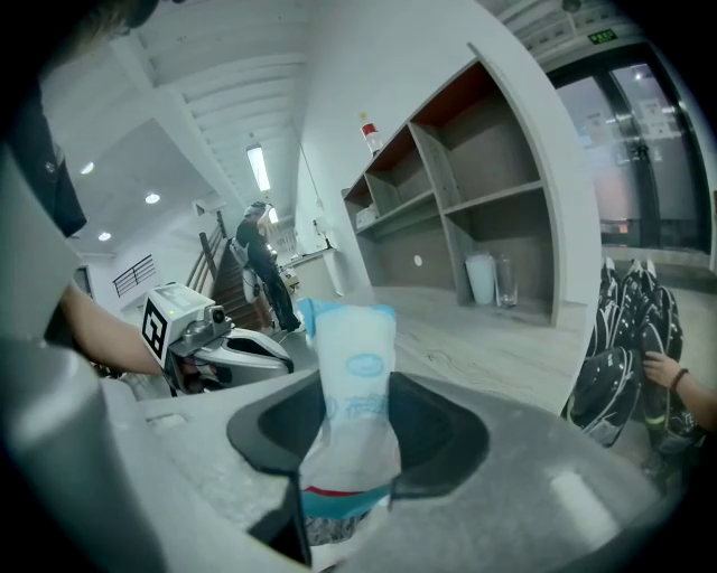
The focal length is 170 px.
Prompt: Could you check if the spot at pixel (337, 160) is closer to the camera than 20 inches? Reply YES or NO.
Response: NO.

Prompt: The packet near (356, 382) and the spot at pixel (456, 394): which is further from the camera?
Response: Looks like the packet near (356, 382).

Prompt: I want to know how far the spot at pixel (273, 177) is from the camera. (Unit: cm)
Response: Somewhere near 269.1 centimeters.

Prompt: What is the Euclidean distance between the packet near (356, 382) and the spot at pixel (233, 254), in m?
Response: Roughly 2.254 meters in a straight line.

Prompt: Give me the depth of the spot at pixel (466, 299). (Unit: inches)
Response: About 18.5 inches.

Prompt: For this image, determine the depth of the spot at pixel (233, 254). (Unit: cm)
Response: The camera is 171.0 centimeters from the spot at pixel (233, 254).

